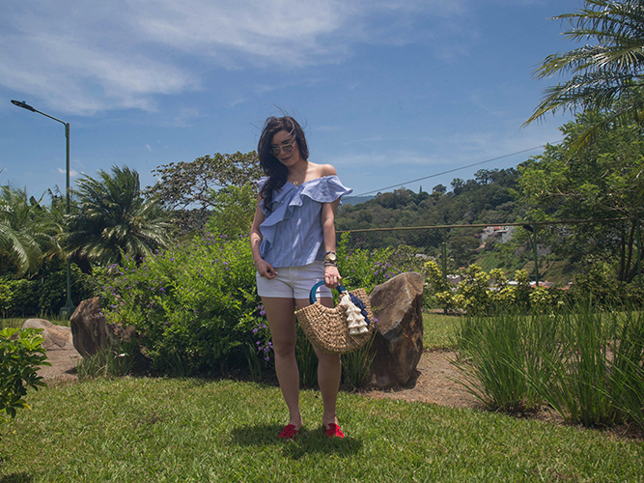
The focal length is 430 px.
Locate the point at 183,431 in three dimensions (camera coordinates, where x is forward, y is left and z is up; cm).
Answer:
(281, 92, -126)

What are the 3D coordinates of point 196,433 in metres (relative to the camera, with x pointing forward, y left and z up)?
(2.77, 0.82, -1.25)

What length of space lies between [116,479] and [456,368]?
3.55 meters

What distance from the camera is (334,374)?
8.13ft

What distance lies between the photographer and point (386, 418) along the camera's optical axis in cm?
304

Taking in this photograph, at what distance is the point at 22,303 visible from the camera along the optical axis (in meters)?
15.5

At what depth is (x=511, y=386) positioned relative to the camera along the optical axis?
10.6 ft

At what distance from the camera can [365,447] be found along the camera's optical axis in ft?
7.99

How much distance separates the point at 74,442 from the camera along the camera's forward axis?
2719 millimetres

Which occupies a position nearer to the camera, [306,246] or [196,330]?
[306,246]

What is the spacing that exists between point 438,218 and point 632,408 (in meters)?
25.4

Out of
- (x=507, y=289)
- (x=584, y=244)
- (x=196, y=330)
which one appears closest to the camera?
(x=196, y=330)

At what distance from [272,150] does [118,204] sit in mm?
15762

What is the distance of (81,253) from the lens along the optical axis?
50.9 feet

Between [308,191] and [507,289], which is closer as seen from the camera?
[308,191]

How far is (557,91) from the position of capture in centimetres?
1175

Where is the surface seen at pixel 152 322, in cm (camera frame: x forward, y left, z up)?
(498, 200, -95)

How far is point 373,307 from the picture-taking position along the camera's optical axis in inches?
172

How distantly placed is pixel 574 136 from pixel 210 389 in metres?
19.3

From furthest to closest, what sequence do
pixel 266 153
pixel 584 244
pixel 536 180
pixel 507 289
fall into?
pixel 536 180, pixel 584 244, pixel 507 289, pixel 266 153

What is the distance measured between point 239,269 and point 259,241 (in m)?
2.11

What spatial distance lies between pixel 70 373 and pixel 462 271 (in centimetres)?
861

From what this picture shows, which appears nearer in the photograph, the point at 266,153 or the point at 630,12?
the point at 266,153
